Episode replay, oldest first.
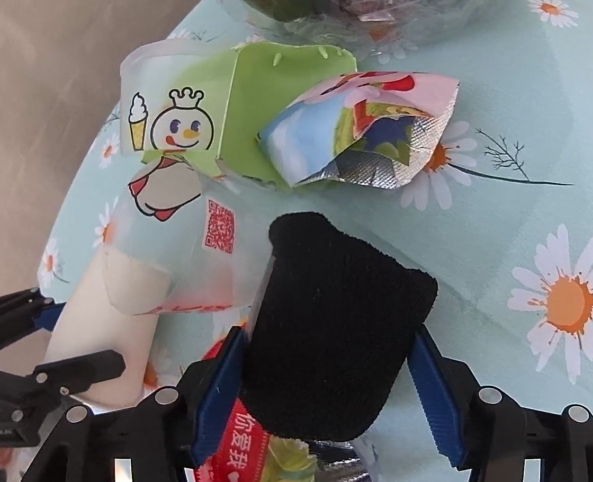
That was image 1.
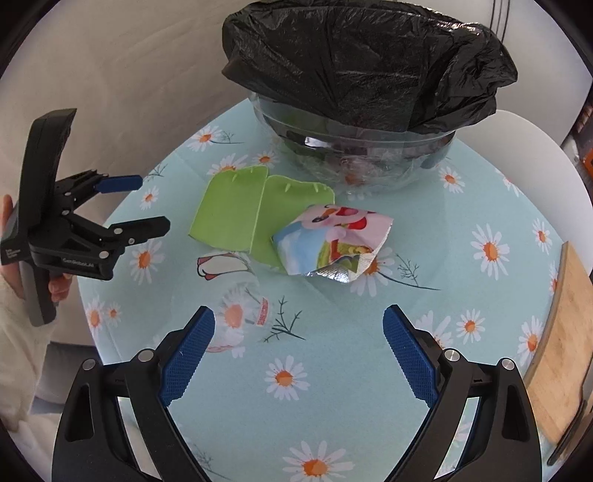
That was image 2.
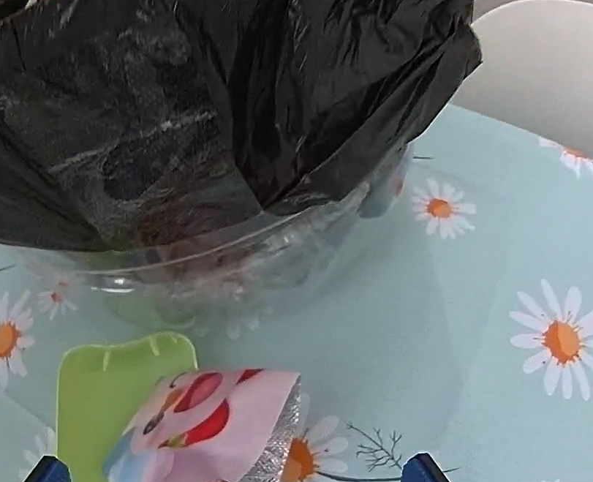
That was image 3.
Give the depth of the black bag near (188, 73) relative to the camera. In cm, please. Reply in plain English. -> Roughly 8.4 centimetres.
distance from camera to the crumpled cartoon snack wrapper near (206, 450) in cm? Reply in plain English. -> 14.2 centimetres, roughly.
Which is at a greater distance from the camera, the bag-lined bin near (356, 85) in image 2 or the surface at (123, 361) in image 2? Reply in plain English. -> The surface at (123, 361) in image 2 is farther.
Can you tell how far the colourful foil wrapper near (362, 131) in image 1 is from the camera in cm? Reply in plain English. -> 10.2 centimetres from the camera.
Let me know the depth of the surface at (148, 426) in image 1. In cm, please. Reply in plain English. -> The camera is 6.4 centimetres from the surface at (148, 426) in image 1.
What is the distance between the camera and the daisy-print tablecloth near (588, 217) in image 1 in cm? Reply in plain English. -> Its depth is about 10.8 centimetres.
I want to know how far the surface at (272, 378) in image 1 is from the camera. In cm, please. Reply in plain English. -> Roughly 10.1 centimetres.
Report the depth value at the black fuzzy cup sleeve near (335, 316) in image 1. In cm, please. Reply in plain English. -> The depth is 9.9 centimetres.
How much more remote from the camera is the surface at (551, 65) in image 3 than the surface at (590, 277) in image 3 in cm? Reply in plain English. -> Something like 8.3 centimetres.
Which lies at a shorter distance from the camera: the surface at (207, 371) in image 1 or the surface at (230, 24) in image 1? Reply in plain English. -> The nearer one is the surface at (207, 371) in image 1.
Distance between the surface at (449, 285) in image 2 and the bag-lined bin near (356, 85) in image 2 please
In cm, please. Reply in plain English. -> They're about 19.3 centimetres apart.
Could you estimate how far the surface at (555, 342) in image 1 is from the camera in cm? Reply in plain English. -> Roughly 10.6 centimetres from the viewpoint.
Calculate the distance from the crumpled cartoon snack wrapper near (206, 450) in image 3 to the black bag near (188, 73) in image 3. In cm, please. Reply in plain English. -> Around 12.1 centimetres.
